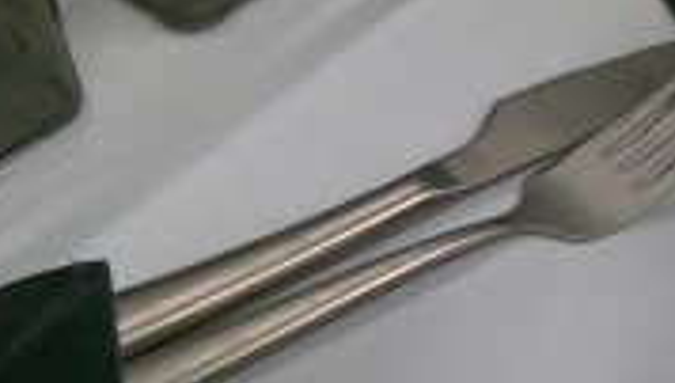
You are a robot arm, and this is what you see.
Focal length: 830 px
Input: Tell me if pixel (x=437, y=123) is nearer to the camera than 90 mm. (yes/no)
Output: No.
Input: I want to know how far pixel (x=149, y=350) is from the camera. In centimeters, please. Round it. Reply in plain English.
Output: From the lens, pixel (x=149, y=350) is about 16 cm away.
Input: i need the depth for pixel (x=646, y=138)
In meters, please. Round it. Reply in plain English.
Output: The depth of pixel (x=646, y=138) is 0.20 m.
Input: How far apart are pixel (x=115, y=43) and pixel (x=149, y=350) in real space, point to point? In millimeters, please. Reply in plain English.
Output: Pixel (x=115, y=43) and pixel (x=149, y=350) are 94 mm apart.
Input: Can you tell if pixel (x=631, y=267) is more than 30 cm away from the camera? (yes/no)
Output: No.
